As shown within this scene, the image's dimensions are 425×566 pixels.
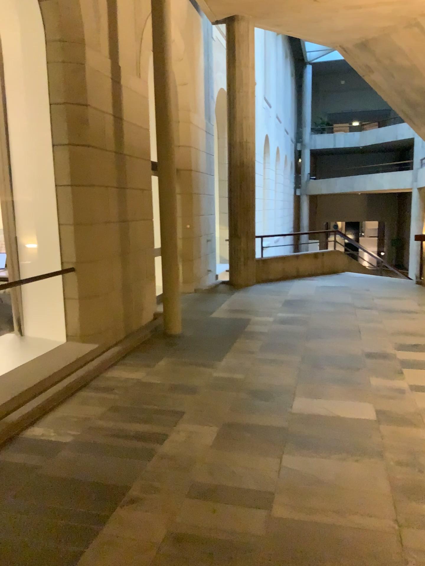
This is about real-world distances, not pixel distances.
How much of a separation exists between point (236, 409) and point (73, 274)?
2.38 m

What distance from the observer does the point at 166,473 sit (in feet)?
8.83

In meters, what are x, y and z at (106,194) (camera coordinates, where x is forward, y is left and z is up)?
(4.93, 1.10, 0.86)

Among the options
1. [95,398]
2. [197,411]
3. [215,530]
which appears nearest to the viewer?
[215,530]

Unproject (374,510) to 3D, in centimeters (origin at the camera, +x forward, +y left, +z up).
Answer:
(234, -80, -116)

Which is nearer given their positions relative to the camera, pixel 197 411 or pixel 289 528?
pixel 289 528

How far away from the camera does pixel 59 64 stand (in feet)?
15.1

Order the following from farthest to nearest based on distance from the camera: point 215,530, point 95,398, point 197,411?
point 95,398
point 197,411
point 215,530

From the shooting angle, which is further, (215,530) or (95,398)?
(95,398)

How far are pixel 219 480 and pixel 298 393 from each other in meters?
1.37

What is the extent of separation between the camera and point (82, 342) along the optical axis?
498cm

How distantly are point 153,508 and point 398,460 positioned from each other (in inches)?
57.6

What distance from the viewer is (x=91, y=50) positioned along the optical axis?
15.2 ft

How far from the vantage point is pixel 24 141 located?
15.1 ft

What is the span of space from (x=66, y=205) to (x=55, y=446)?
259cm

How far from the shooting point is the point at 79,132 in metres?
4.74

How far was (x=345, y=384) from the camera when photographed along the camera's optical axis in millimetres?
3945

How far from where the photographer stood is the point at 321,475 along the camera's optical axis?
265 centimetres

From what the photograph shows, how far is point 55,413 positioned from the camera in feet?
11.5

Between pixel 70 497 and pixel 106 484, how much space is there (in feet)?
0.65

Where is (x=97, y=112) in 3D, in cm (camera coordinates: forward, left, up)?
(477, 115, 166)

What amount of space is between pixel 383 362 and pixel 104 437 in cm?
267
